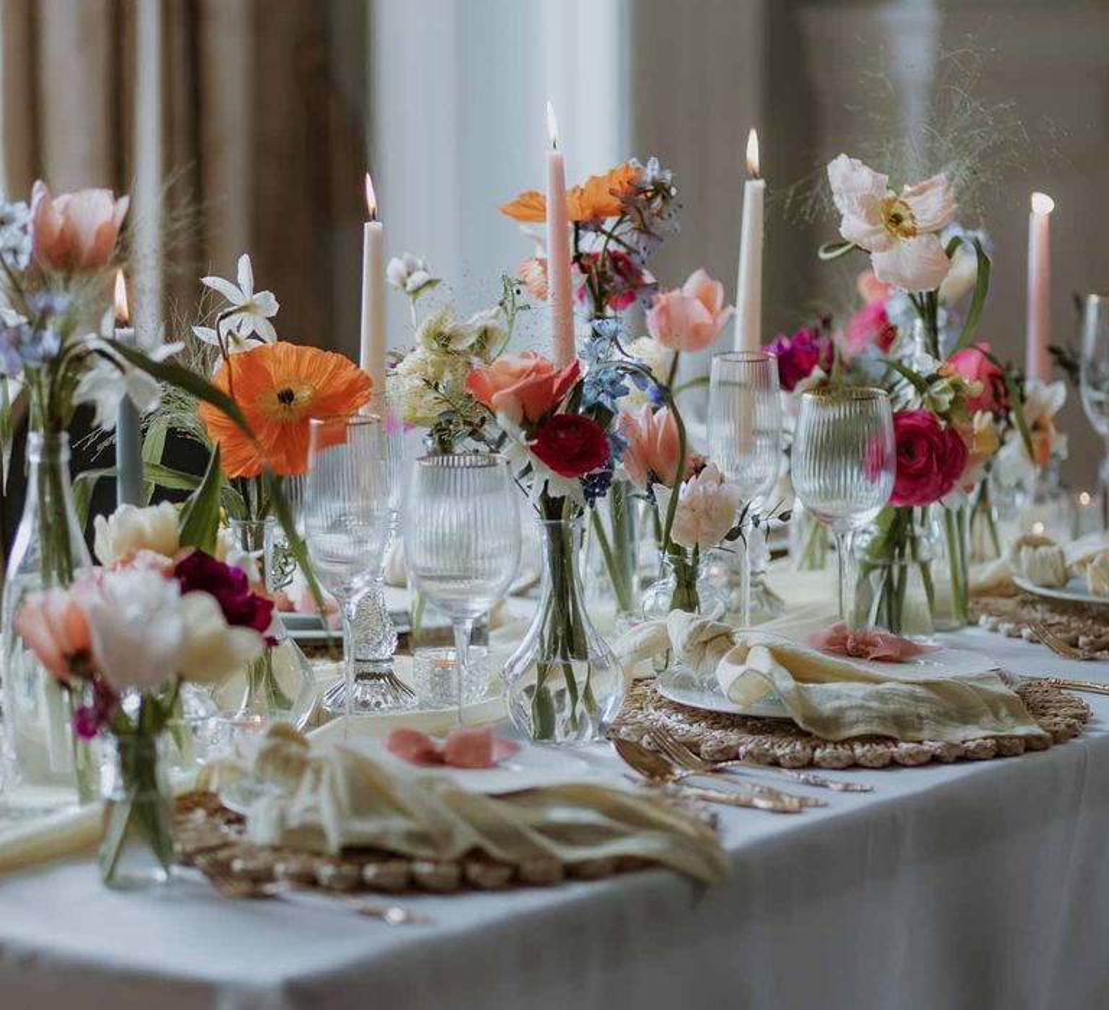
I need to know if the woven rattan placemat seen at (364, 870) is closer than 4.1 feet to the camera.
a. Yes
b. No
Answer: b. No
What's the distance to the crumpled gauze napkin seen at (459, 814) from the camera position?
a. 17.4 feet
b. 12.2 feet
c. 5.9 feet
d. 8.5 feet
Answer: c. 5.9 feet
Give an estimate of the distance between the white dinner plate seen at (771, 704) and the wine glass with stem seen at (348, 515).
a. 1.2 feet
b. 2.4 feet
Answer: a. 1.2 feet
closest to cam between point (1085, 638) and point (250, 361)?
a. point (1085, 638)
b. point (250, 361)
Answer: b. point (250, 361)
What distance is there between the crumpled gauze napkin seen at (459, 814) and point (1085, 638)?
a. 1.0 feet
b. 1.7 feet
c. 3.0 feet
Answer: c. 3.0 feet
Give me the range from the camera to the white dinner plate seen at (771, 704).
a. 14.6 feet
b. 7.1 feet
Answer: b. 7.1 feet
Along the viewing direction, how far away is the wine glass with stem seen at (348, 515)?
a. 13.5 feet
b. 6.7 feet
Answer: b. 6.7 feet
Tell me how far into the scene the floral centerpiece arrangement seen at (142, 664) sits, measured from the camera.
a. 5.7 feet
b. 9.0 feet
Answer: a. 5.7 feet
